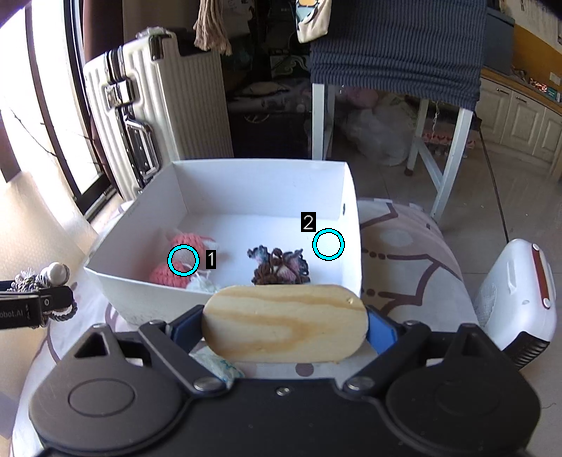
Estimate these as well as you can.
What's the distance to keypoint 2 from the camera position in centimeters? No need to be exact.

42 cm

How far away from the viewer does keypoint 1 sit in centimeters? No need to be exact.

36 cm

